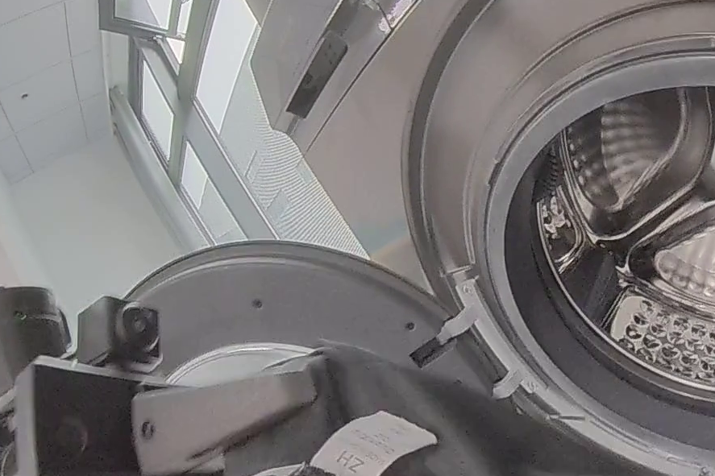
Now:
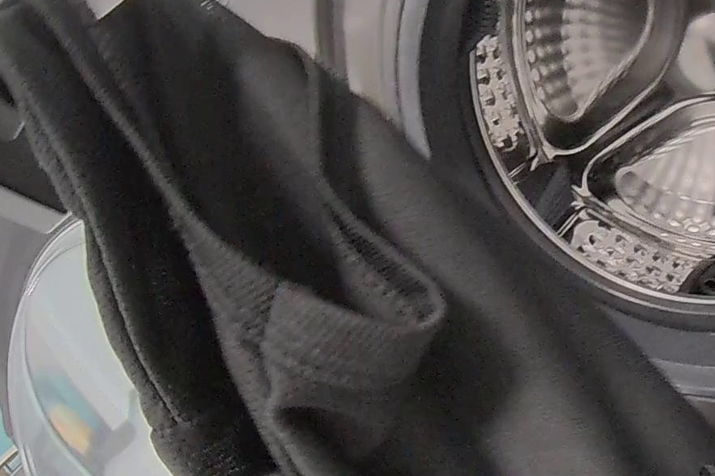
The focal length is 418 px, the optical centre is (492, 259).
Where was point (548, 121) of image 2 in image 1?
[593, 213]
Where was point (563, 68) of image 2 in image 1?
[605, 170]
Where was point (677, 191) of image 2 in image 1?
[711, 268]
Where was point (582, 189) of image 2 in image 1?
[625, 269]
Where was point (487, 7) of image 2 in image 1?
[554, 170]
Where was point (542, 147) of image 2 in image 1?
[587, 234]
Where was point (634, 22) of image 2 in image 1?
[668, 130]
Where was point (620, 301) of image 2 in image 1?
[664, 392]
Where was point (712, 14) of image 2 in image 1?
out of view
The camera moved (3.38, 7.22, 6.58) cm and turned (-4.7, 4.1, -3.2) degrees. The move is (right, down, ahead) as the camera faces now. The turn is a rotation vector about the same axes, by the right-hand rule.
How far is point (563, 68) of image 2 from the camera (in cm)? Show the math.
Match in image 1: (605, 170)
Lens distortion: too large to triangulate
Estimated depth ≈ 48.8 cm
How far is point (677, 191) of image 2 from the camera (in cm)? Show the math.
Match in image 1: (711, 268)
Lens distortion: too large to triangulate
Estimated depth ≈ 50.5 cm
